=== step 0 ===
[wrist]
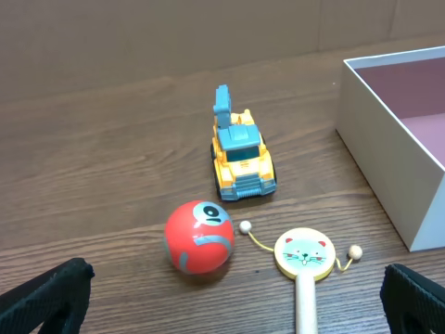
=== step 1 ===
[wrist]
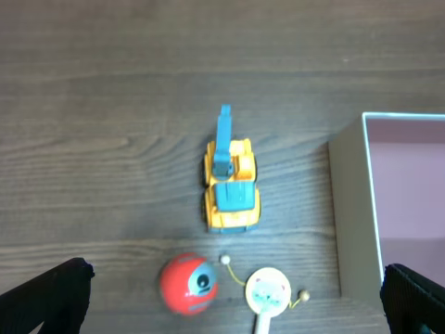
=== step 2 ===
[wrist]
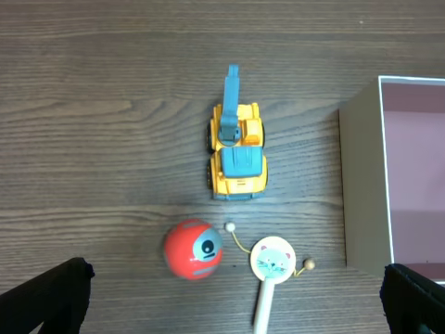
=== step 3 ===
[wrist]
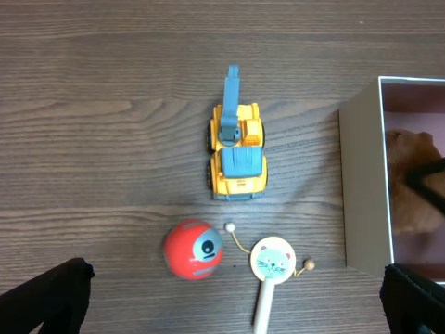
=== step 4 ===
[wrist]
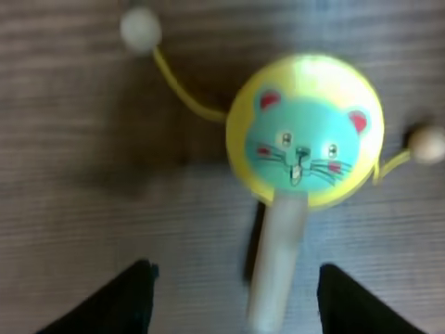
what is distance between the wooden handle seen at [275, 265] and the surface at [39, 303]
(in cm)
11
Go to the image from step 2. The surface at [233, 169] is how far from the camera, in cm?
28
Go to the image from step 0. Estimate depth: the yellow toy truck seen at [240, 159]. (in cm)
29
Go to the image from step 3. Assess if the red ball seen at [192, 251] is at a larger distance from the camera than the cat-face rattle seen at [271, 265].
nope
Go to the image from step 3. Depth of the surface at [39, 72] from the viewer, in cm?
36
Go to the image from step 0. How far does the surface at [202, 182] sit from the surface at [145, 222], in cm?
8
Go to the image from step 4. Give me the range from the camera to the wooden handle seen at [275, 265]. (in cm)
11
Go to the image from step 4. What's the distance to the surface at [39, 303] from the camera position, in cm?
14
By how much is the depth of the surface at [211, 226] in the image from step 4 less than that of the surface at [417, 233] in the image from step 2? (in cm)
23
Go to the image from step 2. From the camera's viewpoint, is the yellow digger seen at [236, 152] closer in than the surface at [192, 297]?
yep
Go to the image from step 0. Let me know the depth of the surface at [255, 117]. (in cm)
44
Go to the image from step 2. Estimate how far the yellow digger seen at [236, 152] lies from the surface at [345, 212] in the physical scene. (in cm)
16
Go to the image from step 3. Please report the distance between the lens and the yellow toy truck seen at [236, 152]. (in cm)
28
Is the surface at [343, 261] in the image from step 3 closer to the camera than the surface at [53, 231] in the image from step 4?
nope
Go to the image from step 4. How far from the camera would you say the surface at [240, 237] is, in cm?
12
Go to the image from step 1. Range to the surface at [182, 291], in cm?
28
